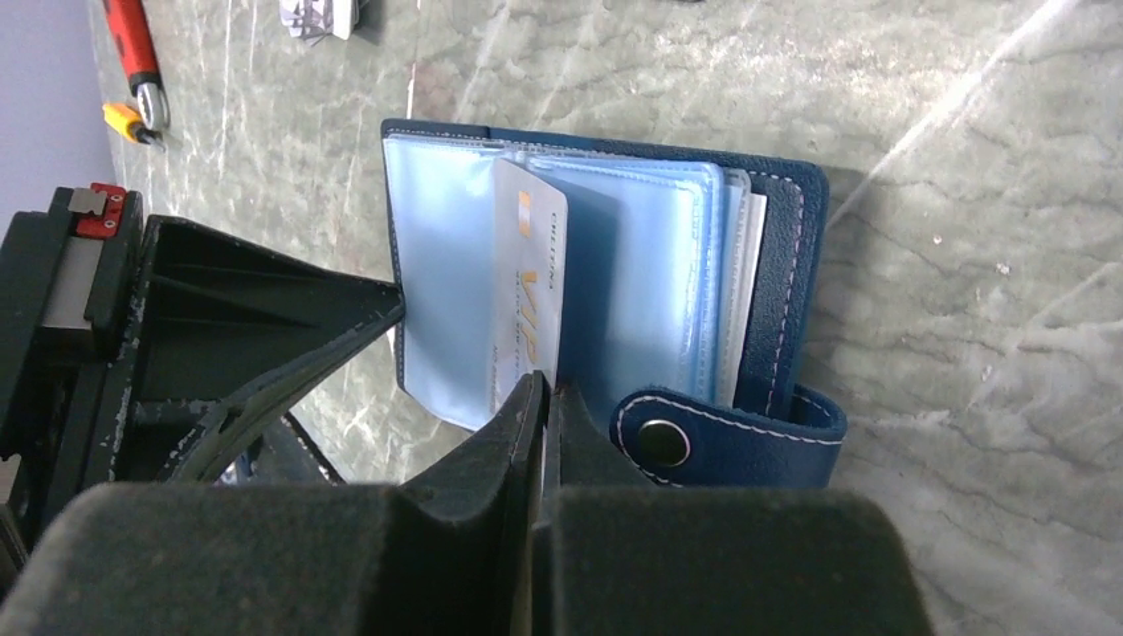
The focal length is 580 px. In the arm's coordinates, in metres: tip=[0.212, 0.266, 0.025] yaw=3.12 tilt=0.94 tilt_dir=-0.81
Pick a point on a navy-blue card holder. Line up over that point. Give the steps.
Navy-blue card holder: at (789, 252)
Going straight down, the gripper lands at: (594, 370)
Error right in the picture ≈ 0.056 m
Error up in the picture ≈ 0.039 m
Picture right, in the arm's axes = (cos(yaw), sin(yaw)) = (cos(3.12), sin(3.12)) = (-1.000, 0.022)
Picture up, in the arm's axes = (-sin(yaw), cos(yaw)) = (-0.022, -1.000)
Move = error right × picture right + error up × picture up = 0.056 × (-1.000, 0.022) + 0.039 × (-0.022, -1.000) = (-0.057, -0.038) m
Target = tip + move = (0.212, 0.266) + (-0.057, -0.038) = (0.155, 0.228) m
Distance to move = √((-0.057)² + (-0.038)²) = 0.069 m
Lined up to begin with (within 0.02 m)? 0.069 ≥ 0.02, so no
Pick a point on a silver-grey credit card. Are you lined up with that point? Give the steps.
Silver-grey credit card: at (530, 285)
Going straight down, the gripper lands at: (594, 370)
Error right in the picture ≈ -0.010 m
Error up in the picture ≈ 0.025 m
Picture right, in the arm's axes = (cos(yaw), sin(yaw)) = (cos(3.12), sin(3.12)) = (-1.000, 0.022)
Picture up, in the arm's axes = (-sin(yaw), cos(yaw)) = (-0.022, -1.000)
Move = error right × picture right + error up × picture up = -0.010 × (-1.000, 0.022) + 0.025 × (-0.022, -1.000) = (0.009, -0.025) m
Target = tip + move = (0.212, 0.266) + (0.009, -0.025) = (0.221, 0.241) m
Distance to move = √(0.009² + (-0.025)²) = 0.027 m
Lined up (within 0.02 m)? 0.027 ≥ 0.02, so no
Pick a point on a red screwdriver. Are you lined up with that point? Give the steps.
Red screwdriver: at (134, 53)
Going straight down, the gripper lands at: (594, 370)
Error right in the picture ≈ -0.391 m
Error up in the picture ≈ 0.130 m
Picture right, in the arm's axes = (cos(yaw), sin(yaw)) = (cos(3.12), sin(3.12)) = (-1.000, 0.022)
Picture up, in the arm's axes = (-sin(yaw), cos(yaw)) = (-0.022, -1.000)
Move = error right × picture right + error up × picture up = -0.391 × (-1.000, 0.022) + 0.130 × (-0.022, -1.000) = (0.388, -0.139) m
Target = tip + move = (0.212, 0.266) + (0.388, -0.139) = (0.600, 0.127) m
Distance to move = √(0.388² + (-0.139)²) = 0.412 m
Lined up (within 0.02 m)? 0.412 ≥ 0.02, so no
